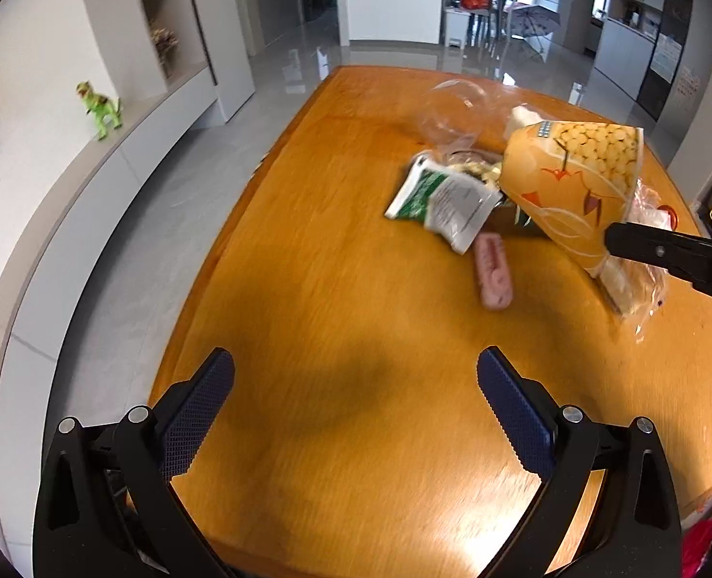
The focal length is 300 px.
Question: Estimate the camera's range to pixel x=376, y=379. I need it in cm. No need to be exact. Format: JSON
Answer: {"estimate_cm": 20}

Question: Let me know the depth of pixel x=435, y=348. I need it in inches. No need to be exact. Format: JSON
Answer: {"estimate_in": 8}

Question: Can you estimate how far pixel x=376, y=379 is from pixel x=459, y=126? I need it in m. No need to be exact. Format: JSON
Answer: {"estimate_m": 0.35}

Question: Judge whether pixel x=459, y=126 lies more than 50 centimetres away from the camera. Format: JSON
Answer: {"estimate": false}

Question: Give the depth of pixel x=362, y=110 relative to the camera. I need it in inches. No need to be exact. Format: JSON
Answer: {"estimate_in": 15}

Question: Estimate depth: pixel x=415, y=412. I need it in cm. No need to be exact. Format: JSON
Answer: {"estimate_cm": 18}

